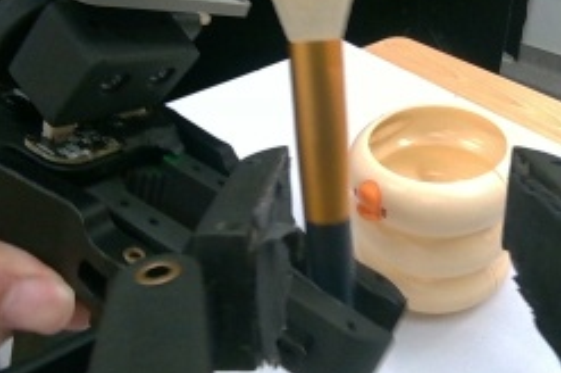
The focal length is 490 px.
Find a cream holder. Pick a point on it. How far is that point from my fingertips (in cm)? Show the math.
Where the fingertips would meet: pixel (392, 203), depth ≈ 11.2 cm
Cream holder: pixel (432, 151), depth ≈ 31.6 cm
Ahead = object depth − fingertip depth = 31.6 − 11.2 = 20.4 cm
Right of the fingertips ≈ 4.2 cm
Down from the fingertips ≈ -1.9 cm
Total distance = √(ahead² + right² + down²) = √(20.4² + 4.2² + (-1.9)²) = 20.9 cm
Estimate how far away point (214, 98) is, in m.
0.53
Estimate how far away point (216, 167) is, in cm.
17.8
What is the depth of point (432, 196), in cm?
24.3
